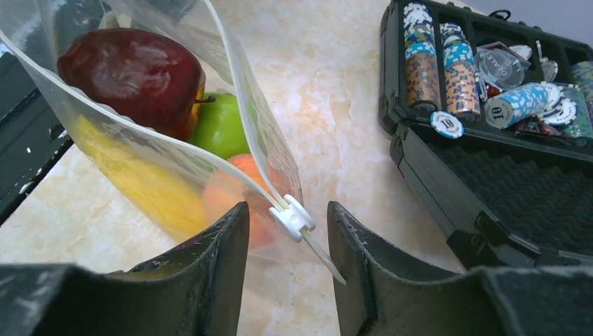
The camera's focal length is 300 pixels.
- Which object has the greater depth, the red apple at column 133, row 73 or the surface at column 47, row 225? Use a full sentence.
- For the red apple at column 133, row 73 versus the surface at column 47, row 225, the deeper object is the surface at column 47, row 225.
- is the surface at column 314, row 131 closer than 90 cm to the camera
Return a boolean.
- true
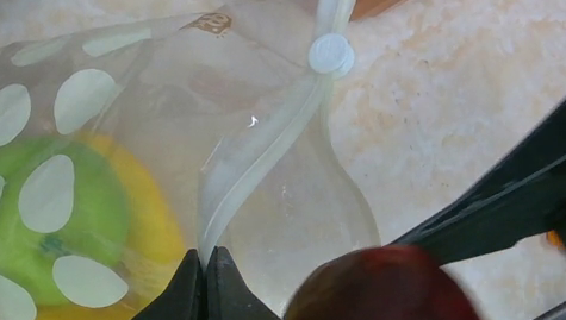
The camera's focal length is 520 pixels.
- Which object has the greater depth, the surface at column 36, row 239 or the surface at column 406, row 8? Use a full sentence.
- For the surface at column 36, row 239 versus the surface at column 406, row 8, the deeper object is the surface at column 406, row 8.
- is the green apple at column 41, row 219 closer than 40 cm to the camera
Return a boolean.
- true
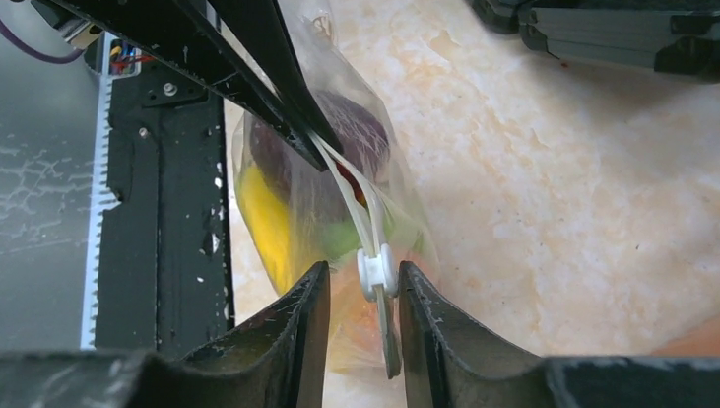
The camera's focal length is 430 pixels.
- Which object has the greater depth, the surface at column 487, row 72 or the white slider at column 376, row 272? Use a full sentence.
- For the surface at column 487, row 72 versus the white slider at column 376, row 272, the deeper object is the surface at column 487, row 72.
- is the surface at column 115, row 334 closer than 60 cm to the camera
Return a boolean.
- true
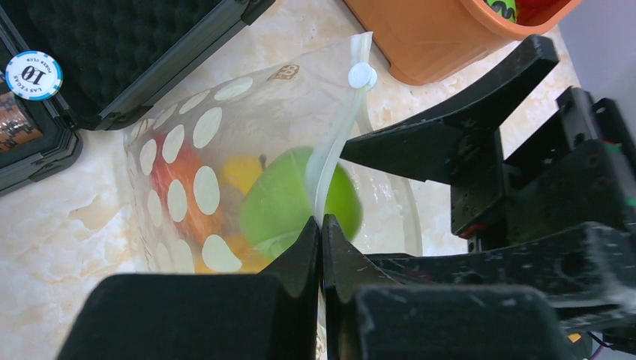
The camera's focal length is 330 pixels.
- Which object has the greater depth, the surface at column 492, row 47 or the zipper strip at column 337, row 142? Use a full sentence.
- For the surface at column 492, row 47 versus the zipper strip at column 337, row 142, the deeper object is the surface at column 492, row 47.
- is the surface at column 415, row 196 closer than 20 cm to the camera
Return a boolean.
- false
